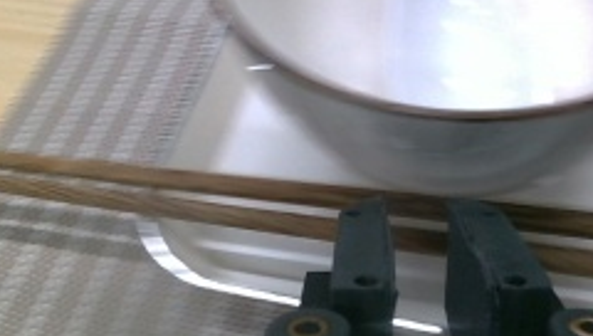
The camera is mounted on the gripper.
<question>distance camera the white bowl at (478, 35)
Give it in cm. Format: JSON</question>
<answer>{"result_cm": 15}</answer>
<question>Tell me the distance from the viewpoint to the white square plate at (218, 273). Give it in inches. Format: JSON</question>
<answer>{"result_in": 6}</answer>
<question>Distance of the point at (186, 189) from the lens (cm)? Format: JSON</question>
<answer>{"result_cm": 16}</answer>
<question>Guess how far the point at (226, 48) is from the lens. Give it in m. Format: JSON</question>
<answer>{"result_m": 0.21}</answer>
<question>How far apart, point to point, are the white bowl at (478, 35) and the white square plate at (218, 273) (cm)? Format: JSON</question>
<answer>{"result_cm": 10}</answer>
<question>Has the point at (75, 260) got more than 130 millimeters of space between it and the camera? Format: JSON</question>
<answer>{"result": true}</answer>
